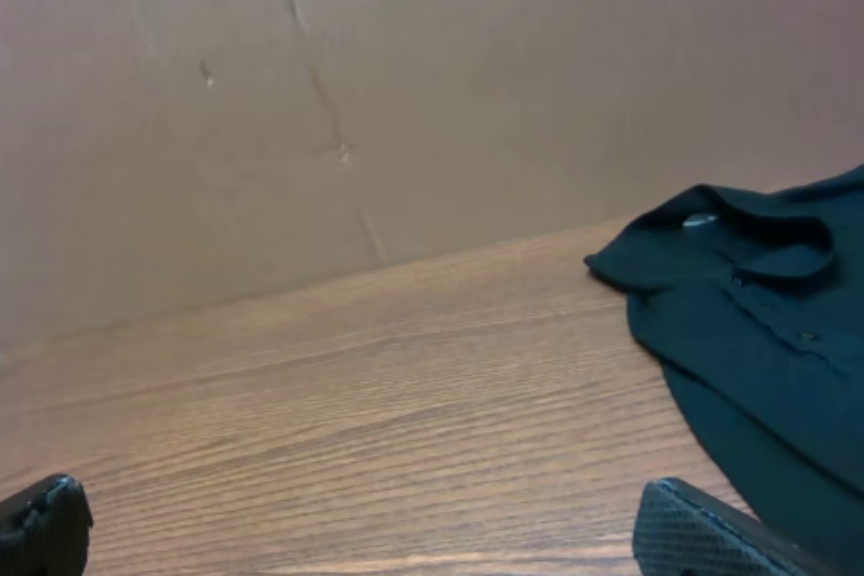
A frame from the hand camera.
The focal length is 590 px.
By how much, and which way, is the T-shirt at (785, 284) off to the side of the gripper, in centimetres? Answer: right 27.3
How far does the hand have to reach forward to get level with the T-shirt, in centimetres? Number only. Answer: 27.7
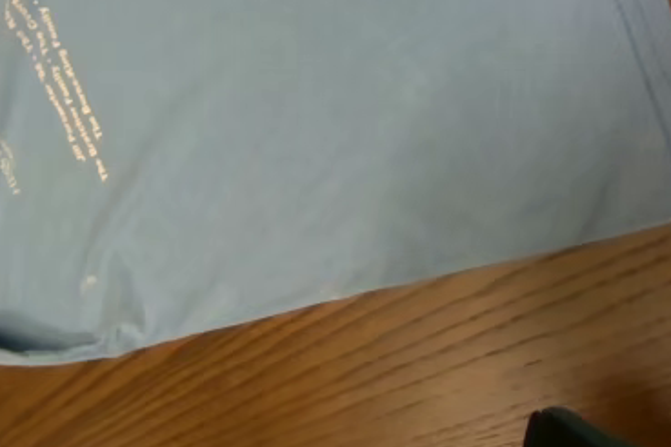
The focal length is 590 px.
By how much, and which way, is the T-shirt at (106, 124) off to the side of the gripper, in centimetres? Answer: left 8.0
How far does the hand have to reach forward to get level with the T-shirt at (106, 124), in centimetres? Number only. Answer: 23.1
